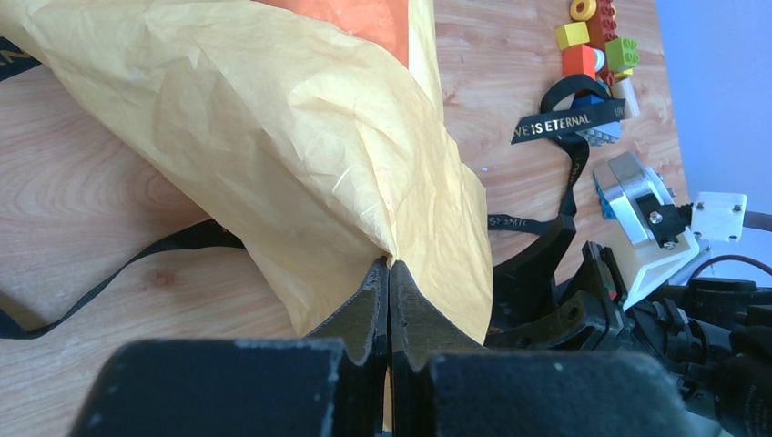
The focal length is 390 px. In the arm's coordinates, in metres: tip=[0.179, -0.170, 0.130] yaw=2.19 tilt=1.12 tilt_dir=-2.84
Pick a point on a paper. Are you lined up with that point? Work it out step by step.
Paper: pixel (277, 114)
Spot straight below the gripper: (281, 269)
Error right in the image: about -0.047 m
Error up in the image: about 0.048 m
Image right, in the arm's axes = (cos(yaw), sin(yaw)) = (cos(2.19), sin(2.19)) = (-0.580, 0.814)
Image up, in the arm's axes = (-sin(yaw), cos(yaw)) = (-0.814, -0.580)
Move = error right * image right + error up * image up = -0.047 * (-0.580, 0.814) + 0.048 * (-0.814, -0.580) = (-0.012, -0.066) m
Goal = tip + move = (0.179, -0.170) + (-0.012, -0.066) = (0.167, -0.236) m
Length of the move = sqrt((-0.012)^2 + (-0.066)^2) = 0.067 m
Lined up (within 0.02 m)? 0.067 >= 0.02, so no
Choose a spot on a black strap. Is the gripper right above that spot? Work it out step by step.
Black strap: pixel (553, 125)
Spot straight below the gripper: (281, 269)
Error right in the image: about 0.271 m
Error up in the image: about 0.153 m
Image right, in the arm's axes = (cos(yaw), sin(yaw)) = (cos(2.19), sin(2.19)) = (-0.580, 0.814)
Image up, in the arm's axes = (-sin(yaw), cos(yaw)) = (-0.814, -0.580)
Move = error right * image right + error up * image up = 0.271 * (-0.580, 0.814) + 0.153 * (-0.814, -0.580) = (-0.282, 0.132) m
Goal = tip + move = (0.179, -0.170) + (-0.282, 0.132) = (-0.103, -0.038) m
Length of the move = sqrt((-0.282)^2 + 0.132^2) = 0.311 m
Lined up (within 0.02 m)? 0.311 >= 0.02, so no
